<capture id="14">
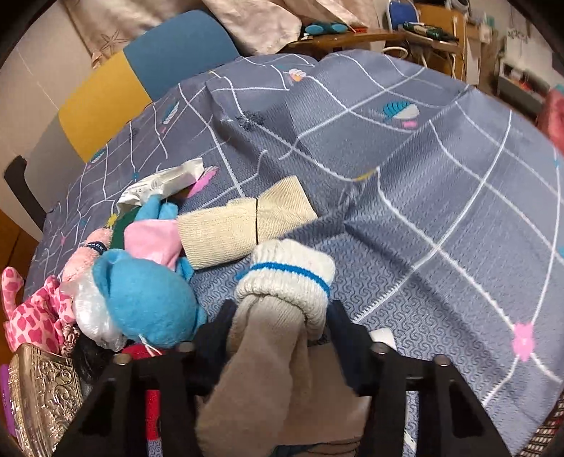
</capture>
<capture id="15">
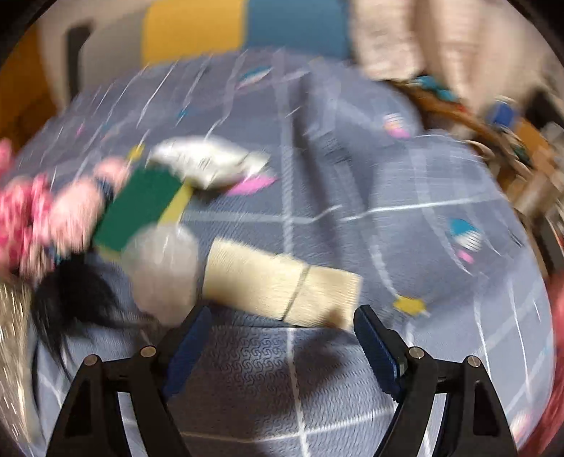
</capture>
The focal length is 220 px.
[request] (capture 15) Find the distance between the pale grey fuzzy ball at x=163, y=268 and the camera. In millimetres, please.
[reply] Roughly 119mm
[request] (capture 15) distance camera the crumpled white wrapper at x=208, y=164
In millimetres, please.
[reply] Roughly 180mm
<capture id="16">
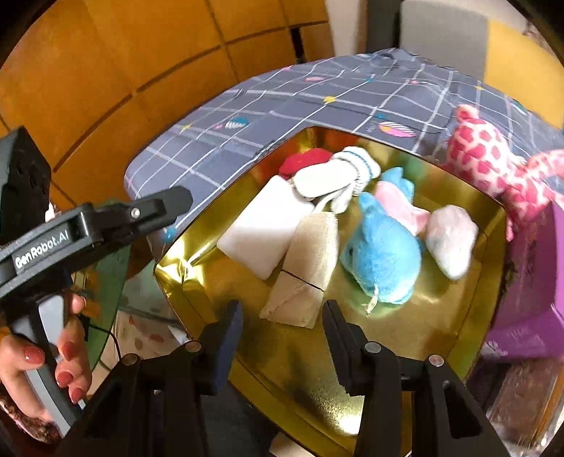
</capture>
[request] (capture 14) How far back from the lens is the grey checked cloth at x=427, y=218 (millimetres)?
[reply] Roughly 141mm
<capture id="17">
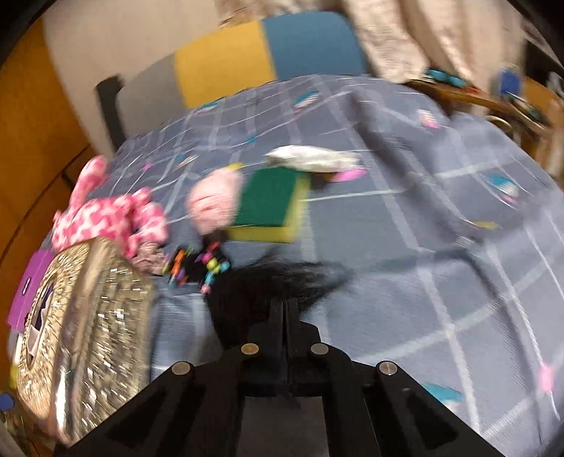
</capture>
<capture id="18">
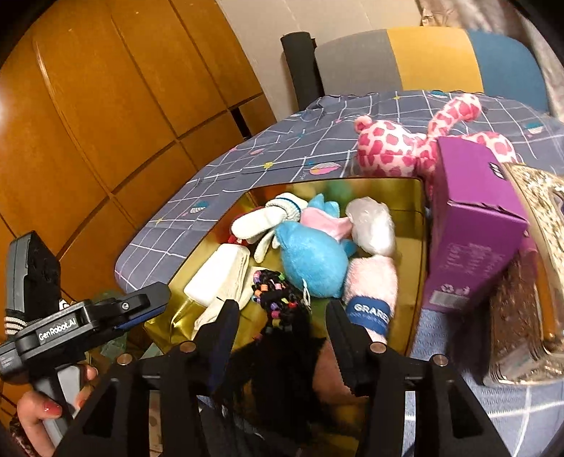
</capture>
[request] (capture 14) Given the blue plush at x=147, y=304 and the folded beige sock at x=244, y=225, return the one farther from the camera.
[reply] The folded beige sock
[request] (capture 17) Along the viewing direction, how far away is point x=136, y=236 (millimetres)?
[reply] Roughly 233mm
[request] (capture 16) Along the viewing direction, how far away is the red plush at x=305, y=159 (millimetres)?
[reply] Roughly 259mm
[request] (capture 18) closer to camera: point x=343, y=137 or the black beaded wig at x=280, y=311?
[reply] The black beaded wig at x=280, y=311
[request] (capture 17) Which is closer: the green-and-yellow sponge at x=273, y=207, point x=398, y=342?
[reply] Point x=398, y=342
